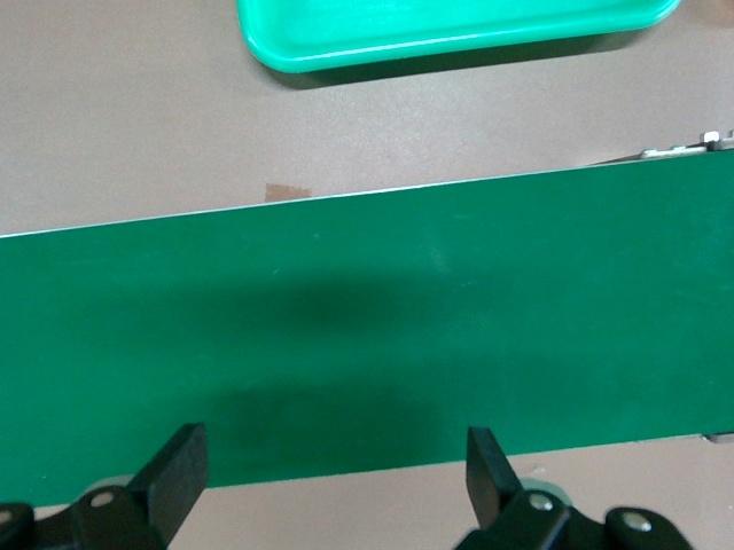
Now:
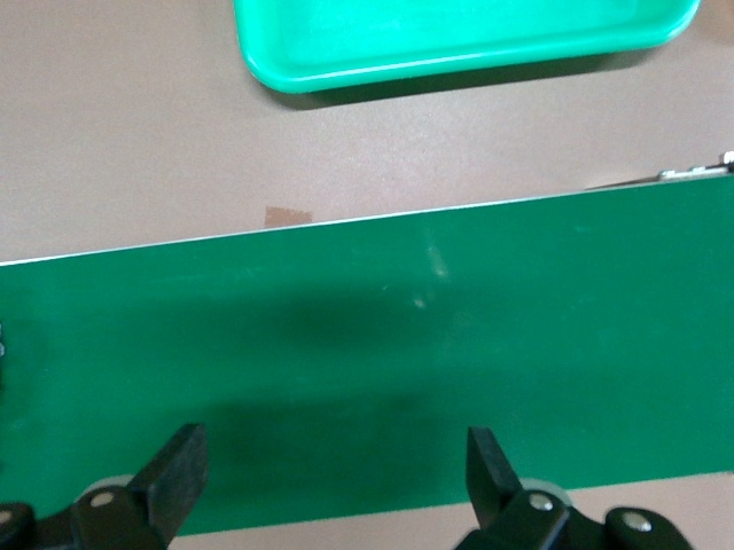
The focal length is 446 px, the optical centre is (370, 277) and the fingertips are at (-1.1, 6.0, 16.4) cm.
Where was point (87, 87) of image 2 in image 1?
[92, 66]
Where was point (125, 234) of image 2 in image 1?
[131, 209]
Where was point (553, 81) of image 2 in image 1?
[544, 63]
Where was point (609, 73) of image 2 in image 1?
[599, 55]
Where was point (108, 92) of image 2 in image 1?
[112, 70]
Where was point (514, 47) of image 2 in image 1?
[506, 28]
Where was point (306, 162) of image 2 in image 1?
[305, 140]
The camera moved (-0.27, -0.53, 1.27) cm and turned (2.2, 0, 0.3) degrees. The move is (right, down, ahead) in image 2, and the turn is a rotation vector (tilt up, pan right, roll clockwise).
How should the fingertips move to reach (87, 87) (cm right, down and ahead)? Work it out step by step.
Same point in image 1: (92, 66)
Lens distortion: small
With the camera's turn undone = (92, 66) rotated by (-2.2, 0, -0.3) degrees = (96, 88)
Parallax in x = 96 - 87 = 9 px, too small to triangulate
Depth by eye ≈ 26.8 cm
Right of the camera ≈ -17.2 cm
Down from the camera ≈ -11.6 cm
Offset = (right, down, depth) - fingertips = (-17.2, -11.6, 26.8) - (-1.1, 6.0, 16.4) = (-16.1, -17.6, 10.4) cm
Between the fingers? no
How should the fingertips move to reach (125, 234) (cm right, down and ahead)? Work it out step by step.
Same point in image 1: (131, 209)
Lens distortion: small
With the camera's turn undone = (131, 209) rotated by (-2.2, 0, -0.3) degrees = (132, 228)
Parallax in x = 132 - 125 = 7 px, too small to triangulate
Depth by eye ≈ 27.9 cm
Right of the camera ≈ -15.5 cm
Down from the camera ≈ -2.7 cm
Offset = (right, down, depth) - fingertips = (-15.5, -2.7, 27.9) - (-1.1, 6.0, 16.4) = (-14.4, -8.7, 11.5) cm
Between the fingers? no
